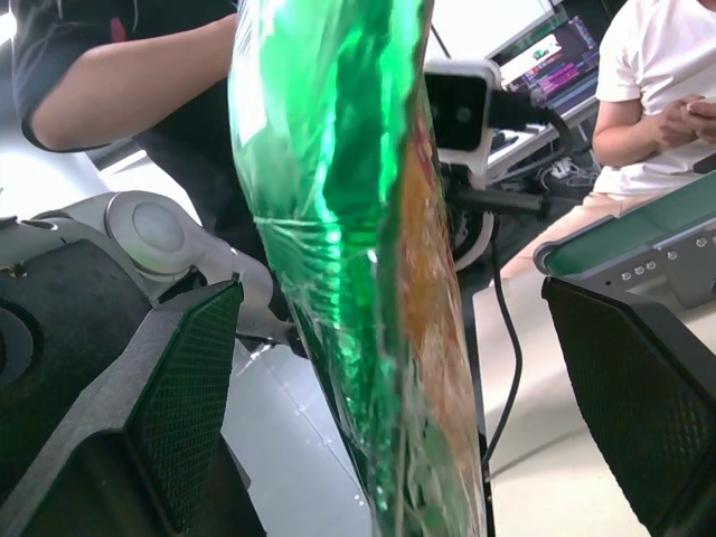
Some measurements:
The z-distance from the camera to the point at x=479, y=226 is 254 mm.
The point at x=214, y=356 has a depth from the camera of 84 mm.
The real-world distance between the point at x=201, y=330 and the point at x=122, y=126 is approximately 553 mm.
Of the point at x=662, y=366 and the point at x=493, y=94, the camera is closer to the point at x=662, y=366.
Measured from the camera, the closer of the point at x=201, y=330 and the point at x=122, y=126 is the point at x=201, y=330.
